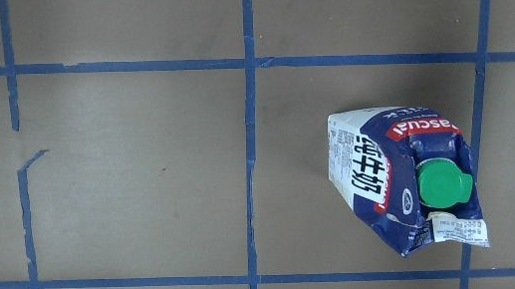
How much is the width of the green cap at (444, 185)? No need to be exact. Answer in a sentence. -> The estimated width of the green cap at (444, 185) is 35 millimetres.
